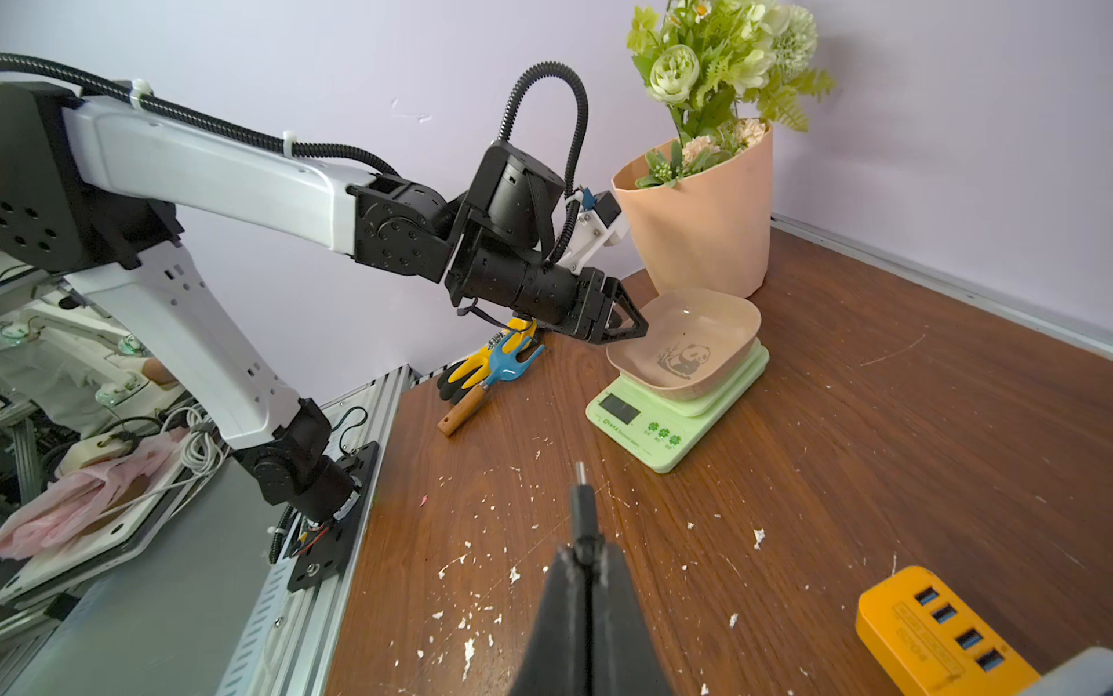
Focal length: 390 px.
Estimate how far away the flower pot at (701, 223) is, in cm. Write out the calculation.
True size: about 16.4 cm
Opposite edges: (634, 239), (771, 210)
Size in pixels = sqrt((771 - 634)^2 + (239 - 210)^2) = 140 px
Distance from the camera = focal length * true size / size in pixels = 390 * 16.4 / 140 = 45.7 cm
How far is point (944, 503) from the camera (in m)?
0.274
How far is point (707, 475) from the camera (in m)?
0.359
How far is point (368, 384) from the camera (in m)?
0.766
